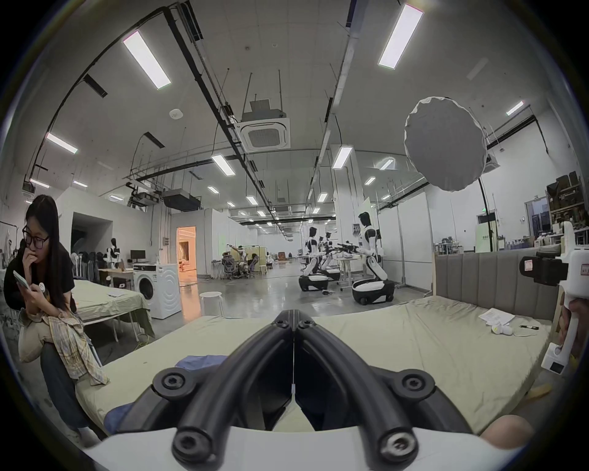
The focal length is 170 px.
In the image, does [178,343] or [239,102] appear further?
[239,102]

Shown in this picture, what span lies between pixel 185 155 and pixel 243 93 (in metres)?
3.979

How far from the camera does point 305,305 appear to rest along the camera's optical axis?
9.854 feet

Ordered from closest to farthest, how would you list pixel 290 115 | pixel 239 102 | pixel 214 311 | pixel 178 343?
pixel 178 343
pixel 214 311
pixel 239 102
pixel 290 115

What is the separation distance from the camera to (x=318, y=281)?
13.275 ft

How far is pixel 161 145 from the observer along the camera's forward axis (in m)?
4.914

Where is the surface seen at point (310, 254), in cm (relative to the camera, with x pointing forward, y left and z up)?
(419.7, -38.8, -44.7)

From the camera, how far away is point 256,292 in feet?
14.641

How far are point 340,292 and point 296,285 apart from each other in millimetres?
1758

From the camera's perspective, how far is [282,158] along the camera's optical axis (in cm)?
749.6

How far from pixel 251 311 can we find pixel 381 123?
23.223ft

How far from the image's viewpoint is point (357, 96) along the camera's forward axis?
3.899m

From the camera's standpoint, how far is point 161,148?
511.1cm

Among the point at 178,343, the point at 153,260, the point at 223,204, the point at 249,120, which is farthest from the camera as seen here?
the point at 223,204

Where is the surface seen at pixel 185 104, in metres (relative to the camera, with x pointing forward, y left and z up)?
(3.474, 3.210, 3.875)

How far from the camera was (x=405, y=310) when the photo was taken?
1.000 m

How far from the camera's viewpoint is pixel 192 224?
7154 millimetres

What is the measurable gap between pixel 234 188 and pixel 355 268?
7584mm

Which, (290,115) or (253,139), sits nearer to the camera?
(253,139)

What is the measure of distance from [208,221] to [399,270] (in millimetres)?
7451

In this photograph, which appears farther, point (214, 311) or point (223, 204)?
point (223, 204)

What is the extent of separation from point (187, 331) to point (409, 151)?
232.6 centimetres

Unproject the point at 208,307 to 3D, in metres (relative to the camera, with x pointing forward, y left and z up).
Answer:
(1.974, 1.123, -0.933)
